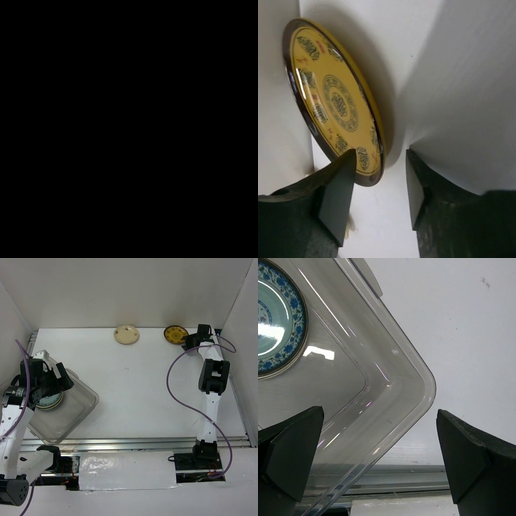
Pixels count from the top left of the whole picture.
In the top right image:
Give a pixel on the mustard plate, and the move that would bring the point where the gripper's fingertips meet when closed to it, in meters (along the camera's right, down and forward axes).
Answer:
(332,100), offset (-0.047, -0.045, 0.050)

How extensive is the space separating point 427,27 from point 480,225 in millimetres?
86

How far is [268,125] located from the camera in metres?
0.261

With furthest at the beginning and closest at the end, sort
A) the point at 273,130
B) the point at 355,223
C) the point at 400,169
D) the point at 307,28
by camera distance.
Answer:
1. the point at 355,223
2. the point at 273,130
3. the point at 400,169
4. the point at 307,28

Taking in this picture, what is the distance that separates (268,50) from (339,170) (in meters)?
0.154

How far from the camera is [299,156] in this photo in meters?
0.367

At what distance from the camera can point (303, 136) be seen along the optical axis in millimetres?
330

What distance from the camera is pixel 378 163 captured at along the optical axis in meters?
0.171

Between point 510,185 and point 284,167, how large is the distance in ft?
1.154

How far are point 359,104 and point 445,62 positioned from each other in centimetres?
8.3

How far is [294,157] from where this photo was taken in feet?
1.178

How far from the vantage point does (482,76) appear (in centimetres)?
8.5

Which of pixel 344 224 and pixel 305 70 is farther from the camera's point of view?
pixel 305 70

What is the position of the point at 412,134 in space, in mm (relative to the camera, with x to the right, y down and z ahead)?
(17, 4, 137)

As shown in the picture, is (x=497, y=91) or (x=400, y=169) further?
(x=400, y=169)

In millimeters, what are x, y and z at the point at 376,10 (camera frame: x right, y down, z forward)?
(-5, -64, 113)

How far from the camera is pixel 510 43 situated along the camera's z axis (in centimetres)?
7.3

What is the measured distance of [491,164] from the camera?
0.101 metres
